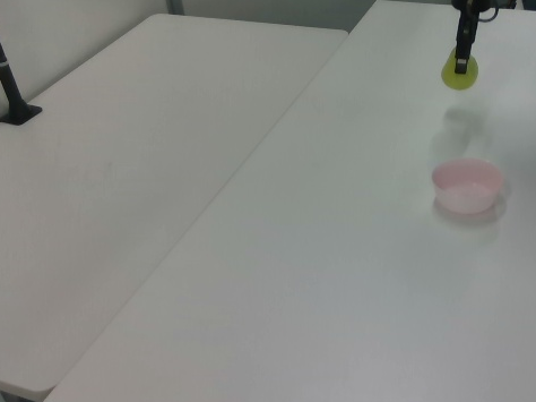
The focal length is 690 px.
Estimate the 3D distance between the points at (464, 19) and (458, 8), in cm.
2.3
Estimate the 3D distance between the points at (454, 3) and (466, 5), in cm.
2.9
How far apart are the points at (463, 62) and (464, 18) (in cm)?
8.7
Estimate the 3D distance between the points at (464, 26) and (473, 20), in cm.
1.9
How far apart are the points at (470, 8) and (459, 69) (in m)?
0.123
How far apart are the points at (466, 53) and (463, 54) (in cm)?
0.6
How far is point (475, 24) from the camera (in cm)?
127.1
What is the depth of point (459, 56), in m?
1.274
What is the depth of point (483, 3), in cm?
123.1
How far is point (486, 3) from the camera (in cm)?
123.6
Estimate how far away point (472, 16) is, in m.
1.245
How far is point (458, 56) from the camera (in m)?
1.275
